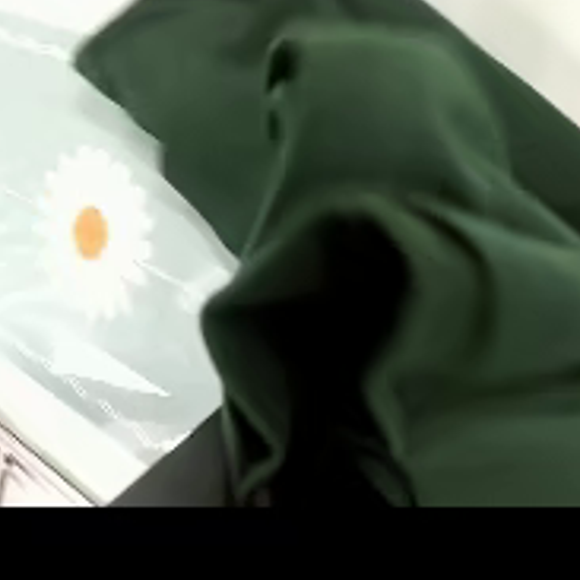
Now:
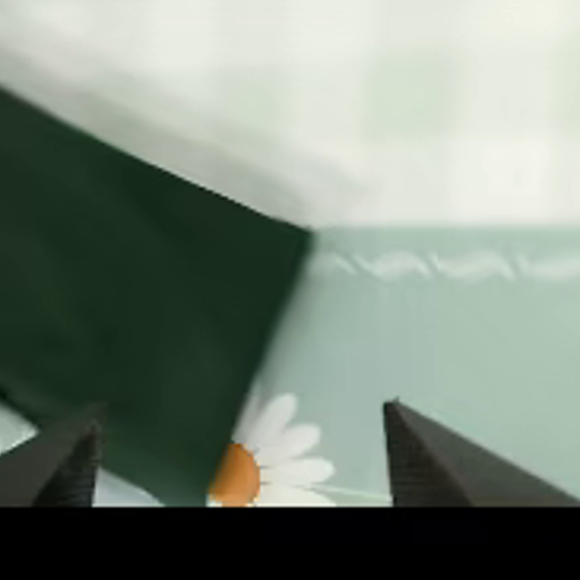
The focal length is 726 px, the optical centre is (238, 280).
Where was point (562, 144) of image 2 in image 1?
out of view
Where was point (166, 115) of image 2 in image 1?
[571, 67]
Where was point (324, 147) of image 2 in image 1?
out of view
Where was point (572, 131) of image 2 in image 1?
out of view
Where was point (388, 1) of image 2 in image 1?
out of view
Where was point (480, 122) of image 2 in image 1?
out of view
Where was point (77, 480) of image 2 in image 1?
on the gripper
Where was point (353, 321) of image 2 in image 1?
out of view
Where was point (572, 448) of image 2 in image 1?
out of view
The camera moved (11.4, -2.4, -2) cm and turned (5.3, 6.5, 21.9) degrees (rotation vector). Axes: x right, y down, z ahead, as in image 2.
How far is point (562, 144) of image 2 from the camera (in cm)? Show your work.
Match in image 1: out of view, so can't triangulate
Depth by eye ~ 30.6 cm
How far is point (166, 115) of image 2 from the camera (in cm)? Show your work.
Match in image 1: (571, 67)
Lens distortion: small
With the camera's turn undone = (571, 67) rotated by (-5.3, -6.5, -21.9) degrees = (387, 57)
Parallax in x = 387 - 166 = 221 px
Pixels from centre = 387 - 238 = 149 px
Depth = (focal length * move right - pixels from centre * move ahead) / parallax = (726 * 11.4 - 149 * (-2)) / 221 = (8276.4 - (-298)) / 221 = 8574.4 / 221 = 38.8 cm
